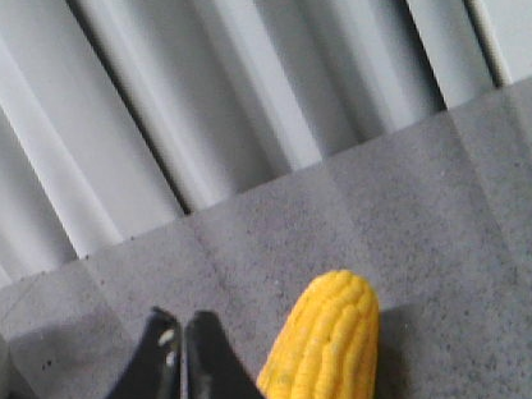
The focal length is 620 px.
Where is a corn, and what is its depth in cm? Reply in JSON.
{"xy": [317, 377], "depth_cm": 26.3}
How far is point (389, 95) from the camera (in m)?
0.67
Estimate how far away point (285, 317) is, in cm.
41.1
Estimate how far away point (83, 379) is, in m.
0.46
